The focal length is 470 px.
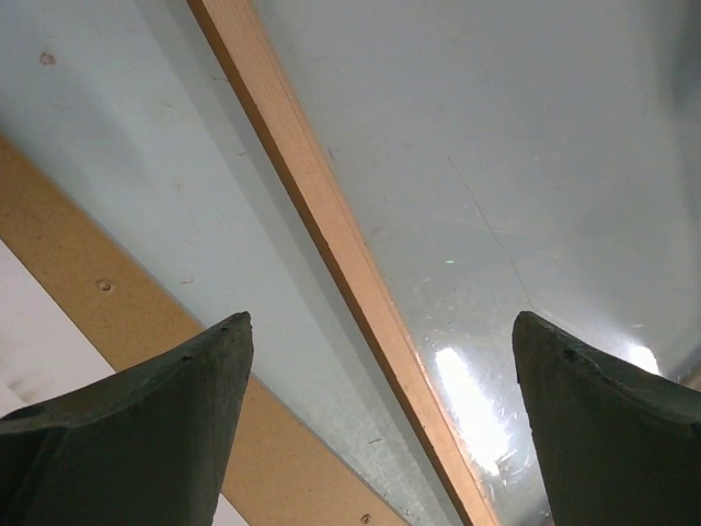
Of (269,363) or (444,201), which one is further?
(444,201)

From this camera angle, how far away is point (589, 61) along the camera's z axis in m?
0.258

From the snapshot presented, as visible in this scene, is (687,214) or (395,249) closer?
(395,249)

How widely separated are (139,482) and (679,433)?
8.6 centimetres

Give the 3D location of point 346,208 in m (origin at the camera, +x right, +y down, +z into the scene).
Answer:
(-0.001, -0.023, 0.205)

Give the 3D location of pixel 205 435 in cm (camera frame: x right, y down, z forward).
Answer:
(-3.4, 4.0, 11.3)

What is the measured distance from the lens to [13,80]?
160mm

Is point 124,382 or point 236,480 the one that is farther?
point 236,480

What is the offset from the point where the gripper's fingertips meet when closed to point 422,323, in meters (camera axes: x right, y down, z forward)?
(0.028, 0.012, 0.095)

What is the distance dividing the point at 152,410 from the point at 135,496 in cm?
1.4

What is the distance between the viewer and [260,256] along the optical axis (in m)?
0.203

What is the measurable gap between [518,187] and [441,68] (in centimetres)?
7.8

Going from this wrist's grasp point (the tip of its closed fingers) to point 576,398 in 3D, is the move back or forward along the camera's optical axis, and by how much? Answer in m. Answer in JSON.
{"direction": "back", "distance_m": 0.053}

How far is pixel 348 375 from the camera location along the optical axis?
0.233m

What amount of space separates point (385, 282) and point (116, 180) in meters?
0.121

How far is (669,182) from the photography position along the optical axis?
30.7 centimetres

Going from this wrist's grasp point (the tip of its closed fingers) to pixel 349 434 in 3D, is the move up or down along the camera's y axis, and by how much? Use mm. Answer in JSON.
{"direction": "down", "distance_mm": 68}

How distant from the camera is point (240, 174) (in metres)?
0.194

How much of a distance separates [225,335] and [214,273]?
75 mm

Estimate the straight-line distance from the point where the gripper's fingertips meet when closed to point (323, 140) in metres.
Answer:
0.093

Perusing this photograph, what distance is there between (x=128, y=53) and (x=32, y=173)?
0.173 feet

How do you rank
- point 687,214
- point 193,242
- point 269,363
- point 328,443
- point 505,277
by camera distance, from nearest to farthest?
point 193,242
point 269,363
point 328,443
point 505,277
point 687,214

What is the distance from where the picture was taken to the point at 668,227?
31.6 cm

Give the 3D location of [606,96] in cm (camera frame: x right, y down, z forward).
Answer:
(15.2, -9.9, 26.8)

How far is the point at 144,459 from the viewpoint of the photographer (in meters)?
0.086

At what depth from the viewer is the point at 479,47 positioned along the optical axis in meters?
0.227

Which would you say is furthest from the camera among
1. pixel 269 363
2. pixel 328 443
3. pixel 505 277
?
pixel 505 277
